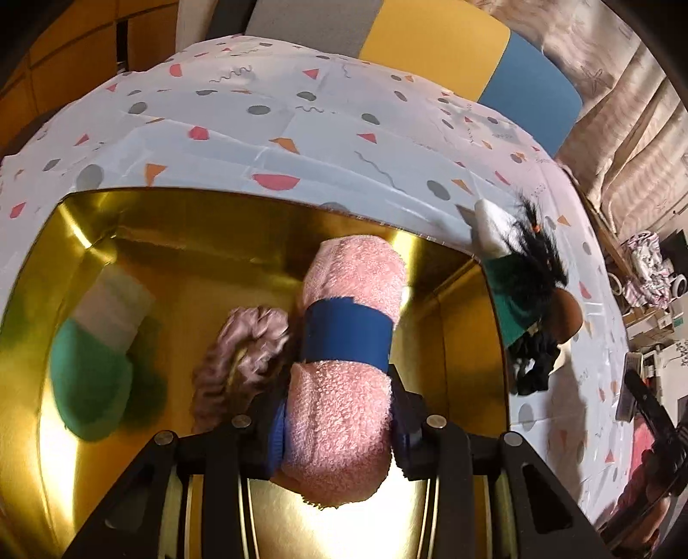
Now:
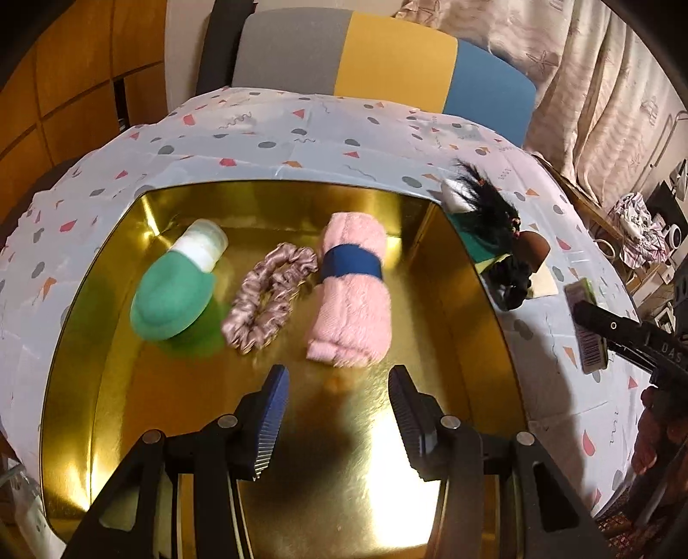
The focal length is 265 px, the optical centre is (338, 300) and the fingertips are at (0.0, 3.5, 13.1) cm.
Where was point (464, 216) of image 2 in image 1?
[500, 266]
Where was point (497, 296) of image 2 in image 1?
[512, 375]
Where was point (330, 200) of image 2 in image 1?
[319, 222]
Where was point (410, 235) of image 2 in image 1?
[428, 286]
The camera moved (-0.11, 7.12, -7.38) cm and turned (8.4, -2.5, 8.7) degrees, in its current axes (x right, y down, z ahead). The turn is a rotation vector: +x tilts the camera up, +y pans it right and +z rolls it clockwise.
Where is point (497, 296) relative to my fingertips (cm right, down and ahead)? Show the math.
In image 1: (512, 375)
Lens distortion: too large to triangulate
Depth by eye ≈ 24.4 cm
Right of the camera ≈ 16.9 cm
Down from the camera ≈ -0.4 cm
From the fingertips = (right, down, depth) − fingertips = (16.9, -0.4, 24.4) − (0.0, 3.5, 13.1) = (16.9, -3.9, 11.3) cm
Between the fingers? no
